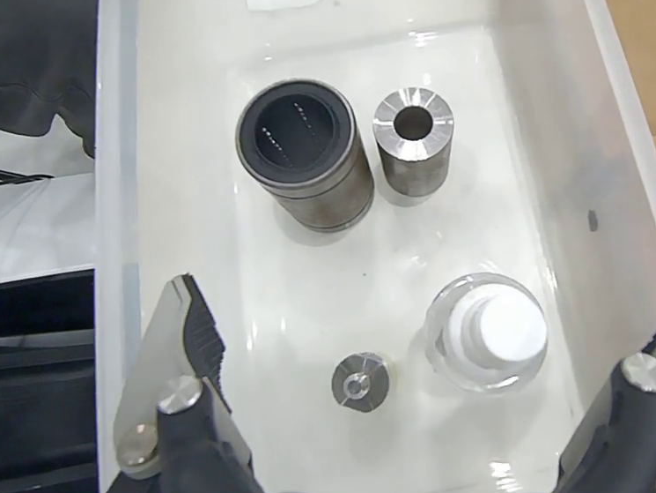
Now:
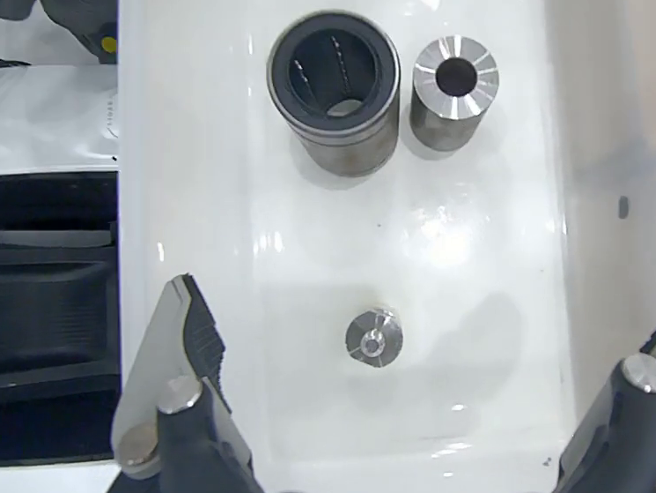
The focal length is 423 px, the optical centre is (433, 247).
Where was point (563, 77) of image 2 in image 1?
[525, 113]
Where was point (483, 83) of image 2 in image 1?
[439, 124]
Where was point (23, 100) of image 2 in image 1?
[47, 209]
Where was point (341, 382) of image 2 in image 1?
[335, 436]
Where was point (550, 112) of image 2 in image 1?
[518, 147]
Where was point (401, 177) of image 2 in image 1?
[382, 226]
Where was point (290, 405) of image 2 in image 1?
[289, 468]
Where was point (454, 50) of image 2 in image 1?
[411, 100]
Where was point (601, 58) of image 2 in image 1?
[550, 87]
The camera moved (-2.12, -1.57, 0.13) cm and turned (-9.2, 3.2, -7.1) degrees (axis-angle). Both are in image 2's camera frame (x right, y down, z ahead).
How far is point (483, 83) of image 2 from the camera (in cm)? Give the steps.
Match in image 1: (439, 124)
Lens distortion: small
Corrected for the turn = (439, 124) rotated by (9.2, -3.2, 7.1) degrees = (436, 47)
Parallax in x = 436 - 483 = -47 px
Pixels from centre = 436 - 433 = 3 px
Depth = (focal length * move right - pixels from centre * move ahead) / parallax = (423 * (-2.12) - 3 * 0.13) / (-47) = (-896.76 - 0.39) / (-47) = -897.15 / (-47) = 19.1 cm
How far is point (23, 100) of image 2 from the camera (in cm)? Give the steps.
Match in image 1: (47, 209)
Lens distortion: too large to triangulate
Estimated depth ≈ 43.8 cm
